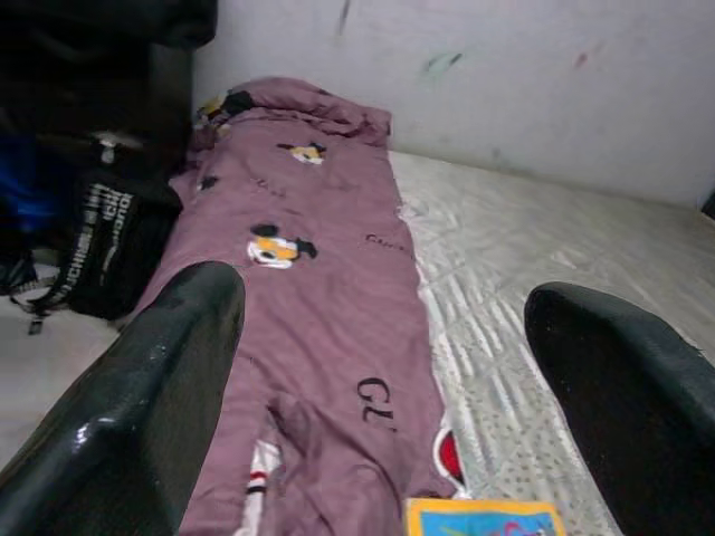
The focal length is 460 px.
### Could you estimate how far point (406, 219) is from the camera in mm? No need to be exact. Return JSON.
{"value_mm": 1051}

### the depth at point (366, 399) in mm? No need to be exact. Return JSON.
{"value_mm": 549}

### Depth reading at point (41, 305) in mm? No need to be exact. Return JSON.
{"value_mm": 1061}

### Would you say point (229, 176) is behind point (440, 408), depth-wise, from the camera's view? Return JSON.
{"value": true}

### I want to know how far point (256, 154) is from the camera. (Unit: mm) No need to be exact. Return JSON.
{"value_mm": 1077}

